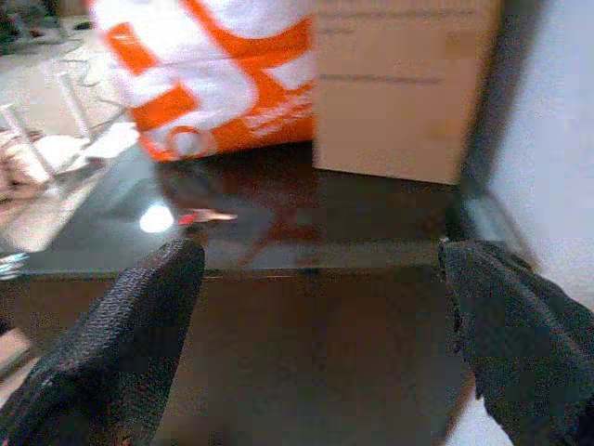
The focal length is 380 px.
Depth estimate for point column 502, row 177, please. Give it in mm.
Estimated at 414 millimetres.

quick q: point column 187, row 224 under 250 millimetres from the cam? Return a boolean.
false

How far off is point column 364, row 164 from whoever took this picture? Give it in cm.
46 centimetres.

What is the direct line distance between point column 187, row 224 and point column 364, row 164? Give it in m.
It comes to 0.22 metres.

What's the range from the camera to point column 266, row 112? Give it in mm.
I'd estimate 483 millimetres.

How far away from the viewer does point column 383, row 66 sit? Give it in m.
0.38 metres from the camera.

